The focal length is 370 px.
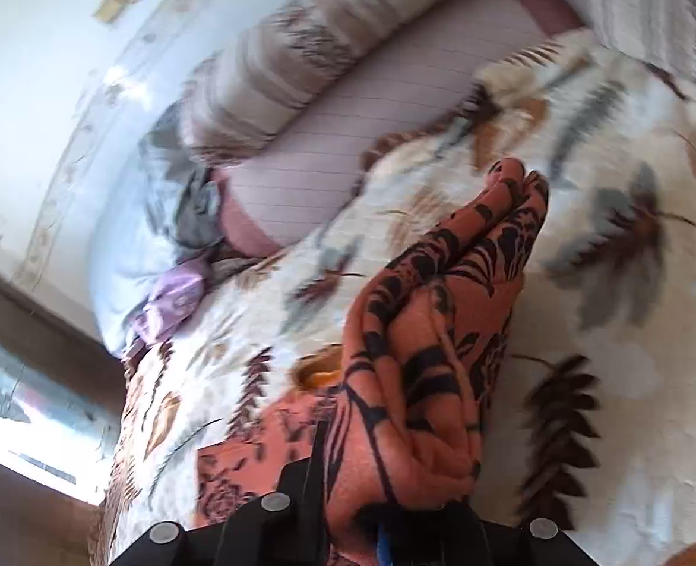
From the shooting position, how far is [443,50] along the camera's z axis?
1.566 ft

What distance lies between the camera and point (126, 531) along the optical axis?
0.467 meters

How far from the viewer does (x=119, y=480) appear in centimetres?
60.2

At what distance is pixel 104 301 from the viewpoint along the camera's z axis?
873mm

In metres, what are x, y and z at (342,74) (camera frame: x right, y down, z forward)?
(-0.008, -0.341, 0.523)

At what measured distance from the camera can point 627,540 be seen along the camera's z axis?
0.123 meters

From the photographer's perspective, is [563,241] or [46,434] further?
[46,434]

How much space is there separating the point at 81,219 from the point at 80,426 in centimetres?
69.2

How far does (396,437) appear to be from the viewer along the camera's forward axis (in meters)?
0.071

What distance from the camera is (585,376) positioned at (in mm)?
211

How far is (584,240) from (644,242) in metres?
0.058

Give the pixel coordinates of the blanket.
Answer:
[668,331]

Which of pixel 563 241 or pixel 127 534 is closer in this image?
pixel 563 241

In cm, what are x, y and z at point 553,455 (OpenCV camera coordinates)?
(13.7, 10.9, 19.3)

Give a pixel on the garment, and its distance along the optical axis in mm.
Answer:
(246, 474), 343 mm

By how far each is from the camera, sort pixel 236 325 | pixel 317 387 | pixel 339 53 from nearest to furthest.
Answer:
pixel 317 387 → pixel 339 53 → pixel 236 325

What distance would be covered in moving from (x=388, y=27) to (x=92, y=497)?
1.435 m

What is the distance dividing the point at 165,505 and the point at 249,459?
0.244 m

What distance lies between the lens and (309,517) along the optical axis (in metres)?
0.072
